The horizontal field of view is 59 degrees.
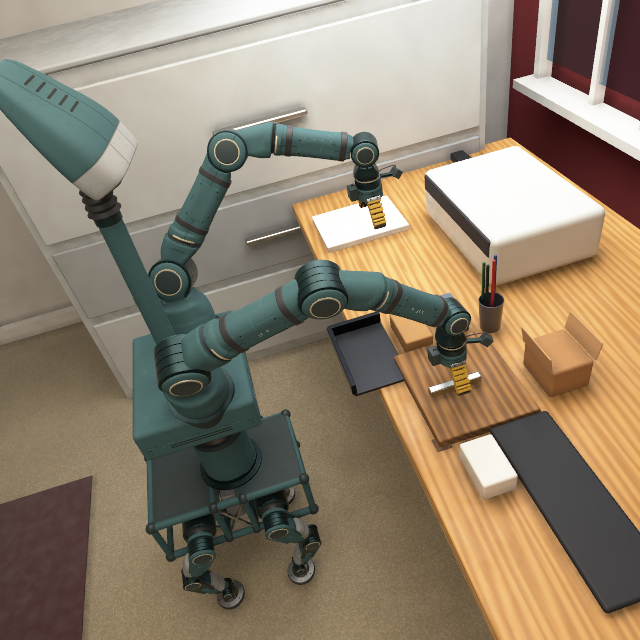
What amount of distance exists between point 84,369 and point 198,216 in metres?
1.903

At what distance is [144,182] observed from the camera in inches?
83.60

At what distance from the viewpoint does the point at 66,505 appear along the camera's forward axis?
234.0 centimetres

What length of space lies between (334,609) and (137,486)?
992 millimetres

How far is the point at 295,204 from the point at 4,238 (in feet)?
5.576

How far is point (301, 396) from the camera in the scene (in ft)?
8.515

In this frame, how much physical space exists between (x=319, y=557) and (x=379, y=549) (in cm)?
21.6

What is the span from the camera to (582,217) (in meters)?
1.647

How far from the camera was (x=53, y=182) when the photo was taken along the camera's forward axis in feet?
6.689

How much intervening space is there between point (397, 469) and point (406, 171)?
122.8cm

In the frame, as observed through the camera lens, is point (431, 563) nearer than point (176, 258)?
No

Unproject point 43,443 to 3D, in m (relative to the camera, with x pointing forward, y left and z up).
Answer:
(2.642, 1.296, -0.579)

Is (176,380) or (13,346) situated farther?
(13,346)

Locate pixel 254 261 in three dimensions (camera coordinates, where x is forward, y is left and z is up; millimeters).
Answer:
(2459, 286, 255)

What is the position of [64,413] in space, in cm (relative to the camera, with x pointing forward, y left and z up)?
(276.9, 125.5, -45.9)

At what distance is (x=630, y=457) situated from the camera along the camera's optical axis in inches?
48.86

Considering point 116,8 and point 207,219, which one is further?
point 116,8

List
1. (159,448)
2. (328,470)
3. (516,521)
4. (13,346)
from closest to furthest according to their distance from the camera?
(516,521) < (159,448) < (328,470) < (13,346)

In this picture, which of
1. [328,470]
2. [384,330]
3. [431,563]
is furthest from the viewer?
[328,470]

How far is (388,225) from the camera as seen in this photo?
80.77 inches

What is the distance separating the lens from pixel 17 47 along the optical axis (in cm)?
211.3

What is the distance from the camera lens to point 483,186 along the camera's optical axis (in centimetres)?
184.7
